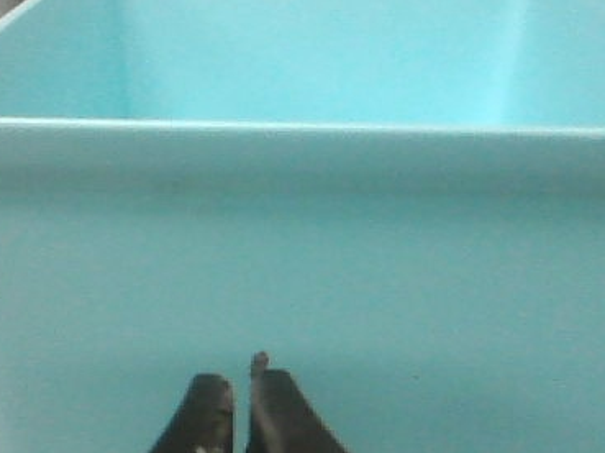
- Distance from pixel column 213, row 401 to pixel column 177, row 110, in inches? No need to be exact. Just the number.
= 15
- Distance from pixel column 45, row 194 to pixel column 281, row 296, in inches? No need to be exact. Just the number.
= 2
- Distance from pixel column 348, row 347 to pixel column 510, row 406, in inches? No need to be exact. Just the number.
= 2
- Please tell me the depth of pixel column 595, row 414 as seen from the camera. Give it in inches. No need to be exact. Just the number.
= 8
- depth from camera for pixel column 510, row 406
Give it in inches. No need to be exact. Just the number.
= 8
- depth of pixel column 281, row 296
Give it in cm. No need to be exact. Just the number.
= 18
